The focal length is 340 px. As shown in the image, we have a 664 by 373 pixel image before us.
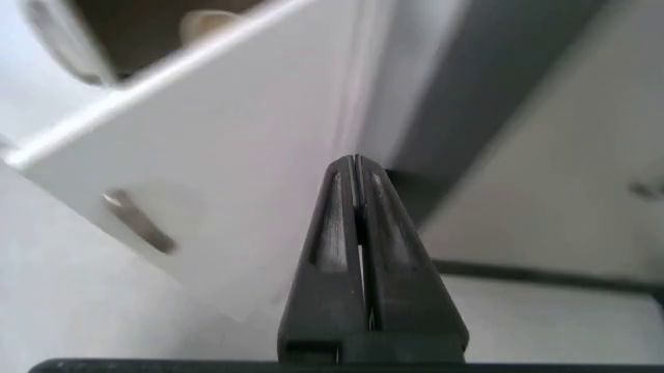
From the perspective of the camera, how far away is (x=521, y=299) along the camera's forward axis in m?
1.024

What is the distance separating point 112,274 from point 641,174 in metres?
1.185

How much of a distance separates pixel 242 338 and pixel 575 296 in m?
0.993

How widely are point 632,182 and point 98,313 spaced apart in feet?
3.952

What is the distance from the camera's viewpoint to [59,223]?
1008 mm

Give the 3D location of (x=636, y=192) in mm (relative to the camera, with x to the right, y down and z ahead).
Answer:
(461, 11, 512)

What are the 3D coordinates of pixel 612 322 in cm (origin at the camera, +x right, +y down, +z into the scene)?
(84.3, 41.1, 101.6)

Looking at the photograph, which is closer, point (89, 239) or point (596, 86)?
point (596, 86)

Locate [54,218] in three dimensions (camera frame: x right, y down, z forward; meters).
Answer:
(-0.818, 0.098, 1.013)

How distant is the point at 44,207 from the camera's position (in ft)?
3.360

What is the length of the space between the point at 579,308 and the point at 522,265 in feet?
1.143

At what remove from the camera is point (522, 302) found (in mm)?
1021

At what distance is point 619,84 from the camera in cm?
34.5

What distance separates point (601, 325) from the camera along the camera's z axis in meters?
1.012

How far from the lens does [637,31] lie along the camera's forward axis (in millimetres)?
296

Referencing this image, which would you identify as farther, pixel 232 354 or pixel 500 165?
pixel 232 354

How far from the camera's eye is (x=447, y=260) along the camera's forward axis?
0.871 m

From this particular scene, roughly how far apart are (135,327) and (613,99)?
3.624ft

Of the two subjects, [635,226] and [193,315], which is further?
[193,315]

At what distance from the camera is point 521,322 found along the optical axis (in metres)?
1.000

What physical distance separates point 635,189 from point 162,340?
107.1cm

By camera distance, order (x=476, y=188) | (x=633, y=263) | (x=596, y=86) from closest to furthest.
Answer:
1. (x=596, y=86)
2. (x=476, y=188)
3. (x=633, y=263)

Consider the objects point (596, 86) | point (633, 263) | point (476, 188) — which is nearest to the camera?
point (596, 86)
